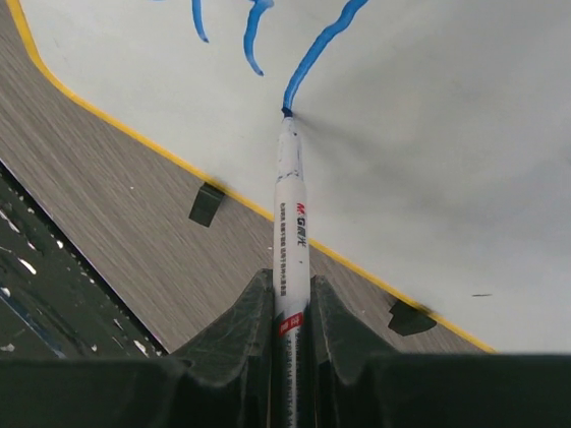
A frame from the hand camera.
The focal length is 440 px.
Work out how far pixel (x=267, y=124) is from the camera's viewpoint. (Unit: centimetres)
about 17.3 centimetres
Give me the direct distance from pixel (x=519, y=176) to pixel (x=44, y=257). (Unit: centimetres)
about 28.5 centimetres
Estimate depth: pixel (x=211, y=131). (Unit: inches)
about 7.9 inches
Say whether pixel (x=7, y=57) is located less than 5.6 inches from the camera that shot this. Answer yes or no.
no
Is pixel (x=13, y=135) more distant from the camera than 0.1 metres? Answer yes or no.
yes
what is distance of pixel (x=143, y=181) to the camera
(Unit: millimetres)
about 274 millimetres
